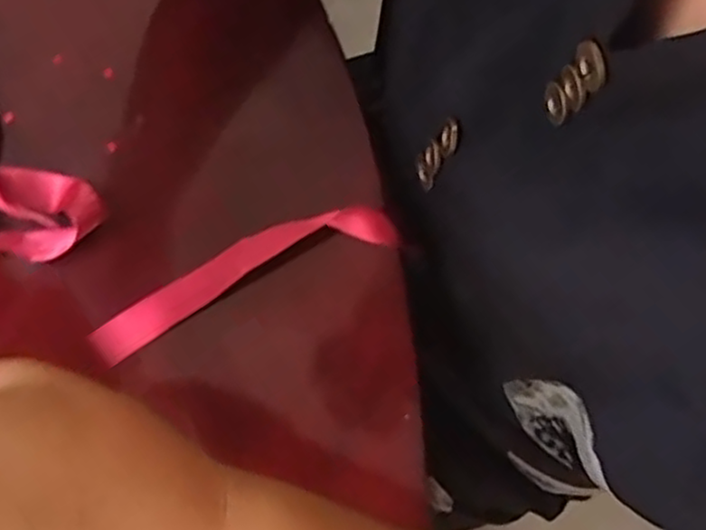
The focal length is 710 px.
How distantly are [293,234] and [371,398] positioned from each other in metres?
0.091

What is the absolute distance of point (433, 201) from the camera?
28.9cm

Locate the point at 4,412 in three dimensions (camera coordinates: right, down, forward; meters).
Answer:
(-0.089, 0.038, 0.185)

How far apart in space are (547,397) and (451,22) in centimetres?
16.7

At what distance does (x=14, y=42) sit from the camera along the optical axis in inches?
14.71

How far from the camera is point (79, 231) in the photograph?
13.96 inches

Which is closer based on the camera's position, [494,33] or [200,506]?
[200,506]

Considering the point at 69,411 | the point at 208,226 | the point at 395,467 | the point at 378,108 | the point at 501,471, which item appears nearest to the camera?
the point at 69,411

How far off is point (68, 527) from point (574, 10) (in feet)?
0.697

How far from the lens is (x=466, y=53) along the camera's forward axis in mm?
254

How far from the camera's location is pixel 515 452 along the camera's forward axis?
0.513 meters

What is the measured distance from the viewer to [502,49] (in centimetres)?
24.6

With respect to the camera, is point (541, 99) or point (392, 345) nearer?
point (541, 99)

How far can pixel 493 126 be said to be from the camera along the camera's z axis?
0.825ft

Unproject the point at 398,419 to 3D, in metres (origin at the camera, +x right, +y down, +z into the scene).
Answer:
(0.022, 0.076, 0.351)

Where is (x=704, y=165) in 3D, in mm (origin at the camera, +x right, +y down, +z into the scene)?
(98, -28, 197)

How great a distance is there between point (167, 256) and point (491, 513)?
0.367 m

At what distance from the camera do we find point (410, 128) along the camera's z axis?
11.46 inches

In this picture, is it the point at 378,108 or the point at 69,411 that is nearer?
the point at 69,411

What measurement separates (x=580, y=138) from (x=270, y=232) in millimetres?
176

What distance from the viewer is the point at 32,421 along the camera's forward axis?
18.6 cm

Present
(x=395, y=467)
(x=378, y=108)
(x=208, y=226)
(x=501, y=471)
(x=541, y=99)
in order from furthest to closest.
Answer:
1. (x=501, y=471)
2. (x=208, y=226)
3. (x=378, y=108)
4. (x=395, y=467)
5. (x=541, y=99)

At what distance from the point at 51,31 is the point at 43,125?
0.050 m
